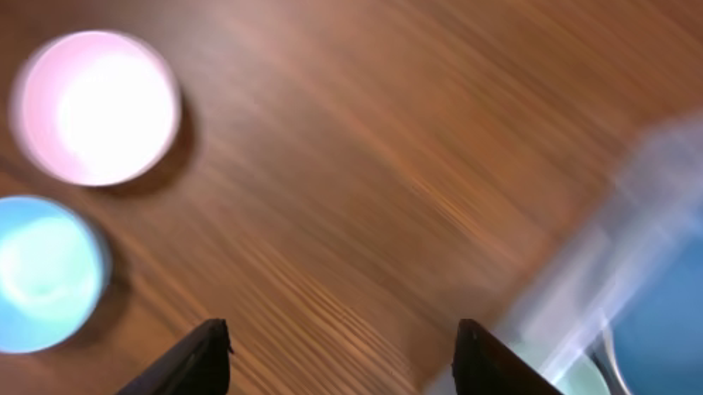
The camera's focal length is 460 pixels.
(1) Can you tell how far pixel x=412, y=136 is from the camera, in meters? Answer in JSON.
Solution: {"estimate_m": 0.415}
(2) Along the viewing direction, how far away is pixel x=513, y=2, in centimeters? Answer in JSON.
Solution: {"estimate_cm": 42.1}
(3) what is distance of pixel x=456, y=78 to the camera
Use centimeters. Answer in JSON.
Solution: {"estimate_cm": 41.8}
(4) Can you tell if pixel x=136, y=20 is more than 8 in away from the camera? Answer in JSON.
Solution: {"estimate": true}
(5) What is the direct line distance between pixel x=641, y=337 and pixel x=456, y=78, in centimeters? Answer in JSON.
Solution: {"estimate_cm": 29.1}
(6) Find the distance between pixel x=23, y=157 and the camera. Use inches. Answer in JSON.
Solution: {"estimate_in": 15.3}
